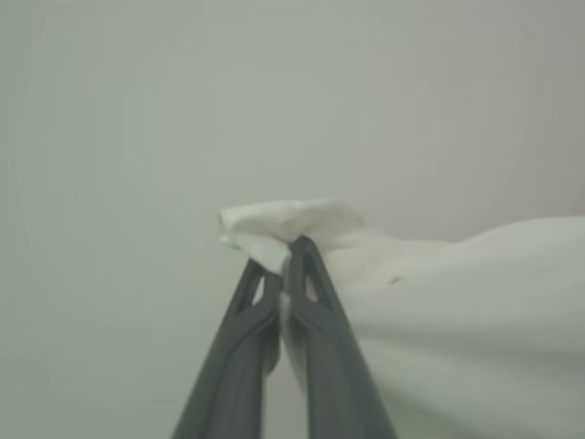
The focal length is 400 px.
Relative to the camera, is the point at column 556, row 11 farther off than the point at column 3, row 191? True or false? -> false
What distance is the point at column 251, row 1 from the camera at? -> 0.287 m, roughly.
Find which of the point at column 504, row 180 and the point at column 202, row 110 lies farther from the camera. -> The farther one is the point at column 202, row 110.
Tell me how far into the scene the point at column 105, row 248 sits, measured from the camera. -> Roughly 0.334 m from the viewpoint.
